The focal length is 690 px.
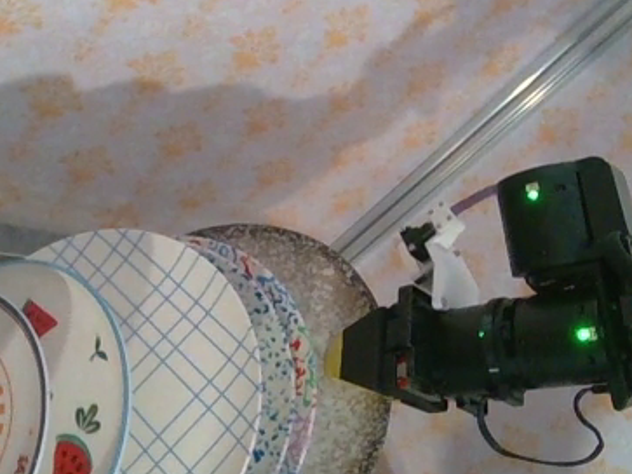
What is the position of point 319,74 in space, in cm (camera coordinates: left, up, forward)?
(-0.2, 16.4, 70.5)

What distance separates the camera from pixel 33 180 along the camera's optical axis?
2.138 feet

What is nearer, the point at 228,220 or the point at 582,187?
the point at 582,187

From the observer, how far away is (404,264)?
3.054 feet

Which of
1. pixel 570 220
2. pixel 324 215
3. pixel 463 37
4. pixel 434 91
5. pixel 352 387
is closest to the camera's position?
pixel 570 220

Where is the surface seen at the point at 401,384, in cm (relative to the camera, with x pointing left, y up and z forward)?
(-5.2, -9.1, 42.6)

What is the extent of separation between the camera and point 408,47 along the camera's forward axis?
0.729 m

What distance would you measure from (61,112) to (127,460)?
0.331 metres

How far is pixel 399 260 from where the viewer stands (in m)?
0.936

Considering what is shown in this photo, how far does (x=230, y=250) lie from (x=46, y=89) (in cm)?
22.8

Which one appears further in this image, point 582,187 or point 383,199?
point 383,199

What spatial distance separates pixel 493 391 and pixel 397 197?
52.8cm

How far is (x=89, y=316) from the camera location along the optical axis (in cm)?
41.3

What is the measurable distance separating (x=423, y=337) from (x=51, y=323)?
0.782 feet

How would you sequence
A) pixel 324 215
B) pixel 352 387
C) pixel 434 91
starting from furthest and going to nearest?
1. pixel 324 215
2. pixel 434 91
3. pixel 352 387

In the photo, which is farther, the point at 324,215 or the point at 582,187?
the point at 324,215

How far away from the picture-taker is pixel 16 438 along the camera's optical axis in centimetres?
37.0

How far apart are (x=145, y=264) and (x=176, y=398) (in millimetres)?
102

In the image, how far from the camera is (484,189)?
2.762 ft

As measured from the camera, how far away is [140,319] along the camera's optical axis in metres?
0.467

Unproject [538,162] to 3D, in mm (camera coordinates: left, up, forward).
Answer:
(-261, 86, 840)

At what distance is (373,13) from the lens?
67.1 cm

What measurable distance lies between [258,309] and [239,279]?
0.028m
